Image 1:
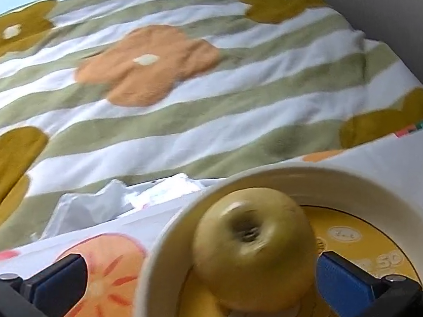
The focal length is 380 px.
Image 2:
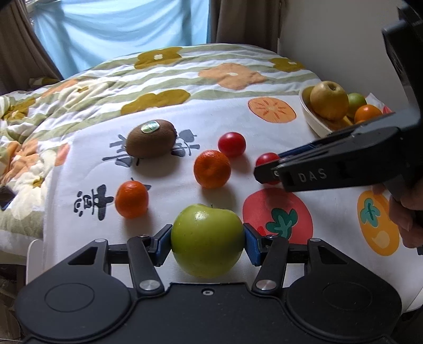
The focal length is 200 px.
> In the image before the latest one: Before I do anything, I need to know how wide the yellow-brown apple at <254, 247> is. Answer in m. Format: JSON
{"answer_m": 0.070}
